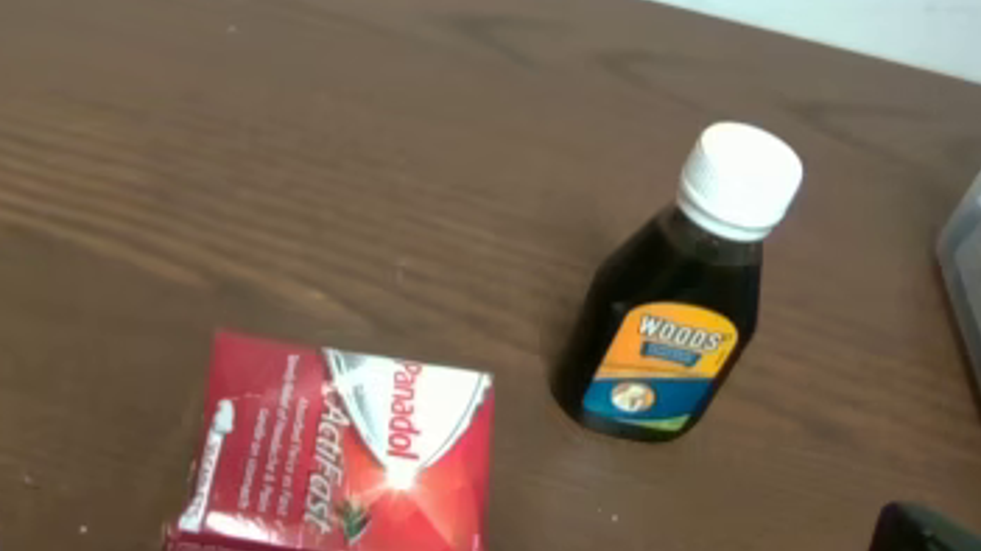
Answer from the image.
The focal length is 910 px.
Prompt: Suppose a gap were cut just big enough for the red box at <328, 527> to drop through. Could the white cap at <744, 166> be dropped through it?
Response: yes

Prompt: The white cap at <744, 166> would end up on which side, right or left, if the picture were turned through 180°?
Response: left

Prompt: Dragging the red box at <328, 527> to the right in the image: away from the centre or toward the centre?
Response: toward the centre

